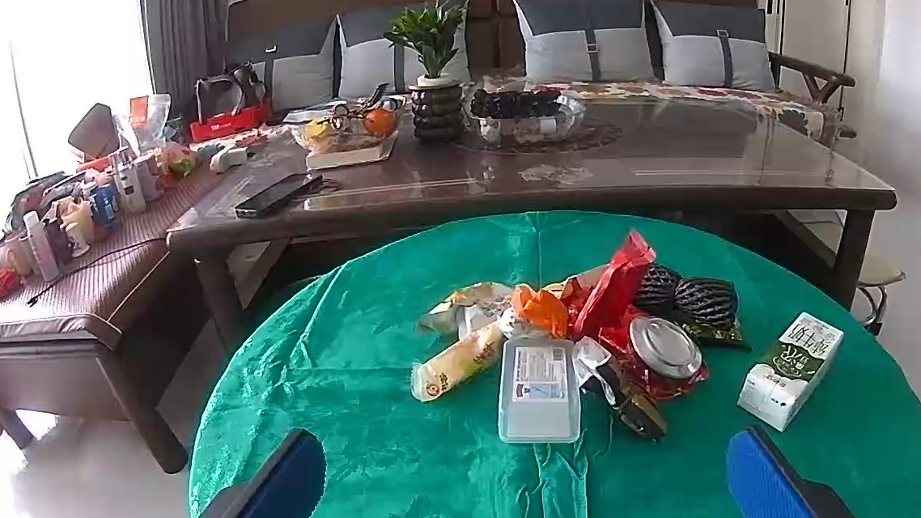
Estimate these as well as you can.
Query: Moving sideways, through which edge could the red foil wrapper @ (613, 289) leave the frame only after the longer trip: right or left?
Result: left
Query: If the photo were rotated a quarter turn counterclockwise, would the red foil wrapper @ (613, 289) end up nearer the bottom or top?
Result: top
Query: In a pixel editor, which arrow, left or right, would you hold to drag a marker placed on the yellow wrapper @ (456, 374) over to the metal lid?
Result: right
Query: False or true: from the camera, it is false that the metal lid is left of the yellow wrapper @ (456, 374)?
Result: true
